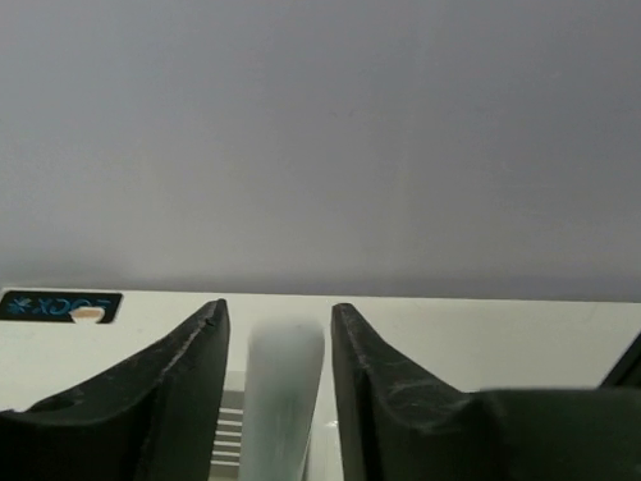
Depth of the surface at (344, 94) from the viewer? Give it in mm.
320
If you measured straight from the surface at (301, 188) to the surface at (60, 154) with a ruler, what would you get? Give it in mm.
173
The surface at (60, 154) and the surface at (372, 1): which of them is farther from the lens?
surface at (60, 154)
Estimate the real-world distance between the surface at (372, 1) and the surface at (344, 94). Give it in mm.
57
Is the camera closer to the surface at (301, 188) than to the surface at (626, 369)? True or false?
False
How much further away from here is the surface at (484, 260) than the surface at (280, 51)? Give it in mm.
132
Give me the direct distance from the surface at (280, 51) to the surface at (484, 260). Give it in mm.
245
